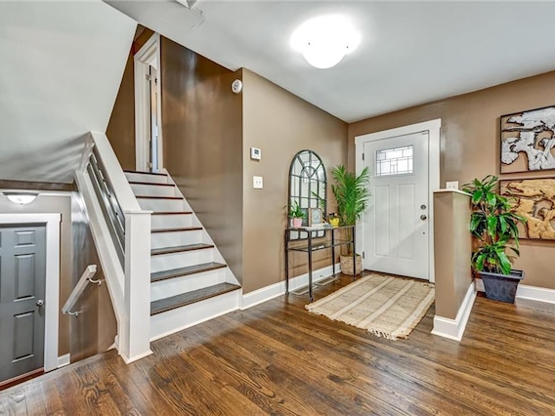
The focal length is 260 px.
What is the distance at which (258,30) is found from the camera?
2.01 m

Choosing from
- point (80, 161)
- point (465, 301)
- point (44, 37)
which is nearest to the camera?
point (44, 37)

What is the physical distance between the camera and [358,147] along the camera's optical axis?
157 inches

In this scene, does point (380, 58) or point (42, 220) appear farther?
point (42, 220)

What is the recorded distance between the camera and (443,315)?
75.9 inches

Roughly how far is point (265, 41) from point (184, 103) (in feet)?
5.41

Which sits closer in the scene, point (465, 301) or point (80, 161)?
point (465, 301)

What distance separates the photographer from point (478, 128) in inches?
116

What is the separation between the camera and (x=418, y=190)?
340cm

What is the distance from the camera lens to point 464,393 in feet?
4.35

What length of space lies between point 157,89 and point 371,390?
432cm

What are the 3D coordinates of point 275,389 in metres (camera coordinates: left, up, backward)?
(0.01, -0.98, -1.40)

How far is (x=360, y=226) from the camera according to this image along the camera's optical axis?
13.1ft

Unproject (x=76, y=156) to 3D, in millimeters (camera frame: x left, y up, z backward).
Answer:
(2096, 539, -2787)

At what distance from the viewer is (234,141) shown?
2.65 m

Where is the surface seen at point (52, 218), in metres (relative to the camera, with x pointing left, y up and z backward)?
(2.87, -0.13, -3.42)

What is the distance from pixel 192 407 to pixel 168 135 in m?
3.30

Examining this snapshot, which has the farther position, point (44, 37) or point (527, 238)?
point (527, 238)

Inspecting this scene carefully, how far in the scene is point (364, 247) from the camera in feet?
12.9

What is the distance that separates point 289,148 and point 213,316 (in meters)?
1.96

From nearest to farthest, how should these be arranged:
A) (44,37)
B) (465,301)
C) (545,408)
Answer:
1. (545,408)
2. (44,37)
3. (465,301)

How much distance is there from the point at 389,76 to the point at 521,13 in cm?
105

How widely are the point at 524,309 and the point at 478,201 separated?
3.65 feet
